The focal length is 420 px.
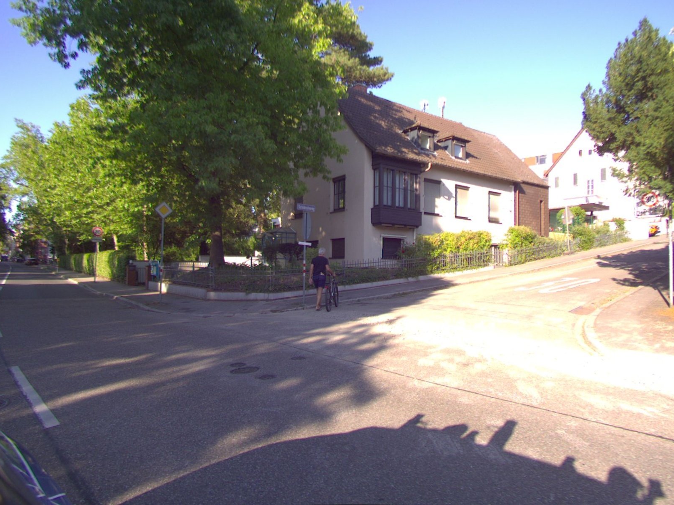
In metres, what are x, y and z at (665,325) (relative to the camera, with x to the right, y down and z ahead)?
(6.15, 1.32, 7.60)

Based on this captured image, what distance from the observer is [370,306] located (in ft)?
39.1

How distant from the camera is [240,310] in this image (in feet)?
42.6

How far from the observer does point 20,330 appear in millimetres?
9015

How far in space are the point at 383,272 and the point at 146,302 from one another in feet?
31.2

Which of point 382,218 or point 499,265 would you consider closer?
point 382,218

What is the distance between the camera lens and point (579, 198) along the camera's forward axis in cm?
4079

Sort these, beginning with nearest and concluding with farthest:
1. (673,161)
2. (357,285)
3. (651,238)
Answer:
(673,161) < (357,285) < (651,238)

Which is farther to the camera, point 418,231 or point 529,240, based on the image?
point 529,240

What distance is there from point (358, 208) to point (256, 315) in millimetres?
10268

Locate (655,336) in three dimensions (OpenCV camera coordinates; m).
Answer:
(5.39, 1.39, 6.87)

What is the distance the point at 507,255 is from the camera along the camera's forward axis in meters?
22.3

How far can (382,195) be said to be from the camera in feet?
66.4

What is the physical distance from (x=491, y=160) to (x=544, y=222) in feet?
20.1

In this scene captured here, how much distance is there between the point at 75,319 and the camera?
434 inches

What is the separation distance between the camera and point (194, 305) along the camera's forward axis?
14.0 m

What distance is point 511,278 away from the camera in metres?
17.2

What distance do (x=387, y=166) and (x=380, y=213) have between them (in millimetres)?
2347

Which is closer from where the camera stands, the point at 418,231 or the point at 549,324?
the point at 549,324

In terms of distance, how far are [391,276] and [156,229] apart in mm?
16441

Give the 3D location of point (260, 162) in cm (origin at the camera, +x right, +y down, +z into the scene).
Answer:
(-289, -333, 1618)

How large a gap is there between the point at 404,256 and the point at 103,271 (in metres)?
23.1

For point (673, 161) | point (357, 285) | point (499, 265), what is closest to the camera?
point (673, 161)
